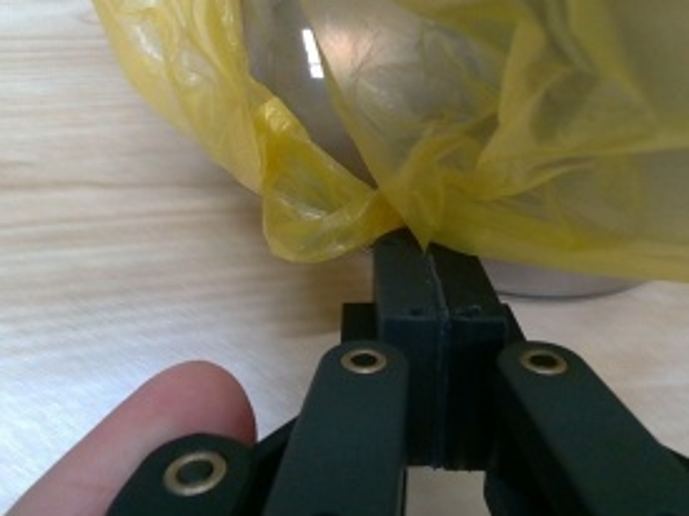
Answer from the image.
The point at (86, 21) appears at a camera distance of 162 millimeters.
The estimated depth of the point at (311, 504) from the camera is 51 millimeters.
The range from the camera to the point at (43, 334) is 113 millimeters.
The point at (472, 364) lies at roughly 80 millimeters from the camera.
